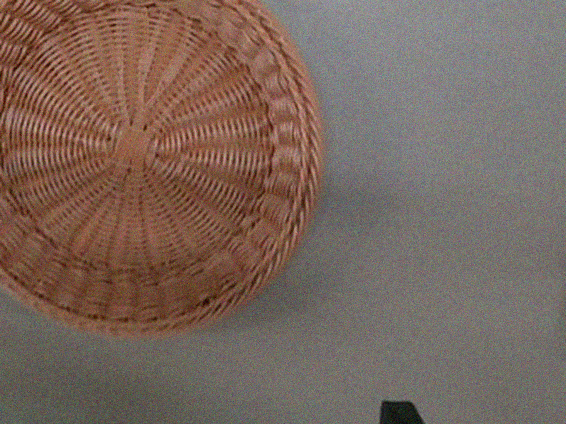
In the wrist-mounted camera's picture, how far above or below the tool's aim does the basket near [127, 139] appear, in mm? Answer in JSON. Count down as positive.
{"down_mm": -41}
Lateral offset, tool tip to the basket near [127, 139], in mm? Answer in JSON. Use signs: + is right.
{"right_mm": -77}
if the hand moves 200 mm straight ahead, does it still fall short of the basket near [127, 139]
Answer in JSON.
{"answer": true}
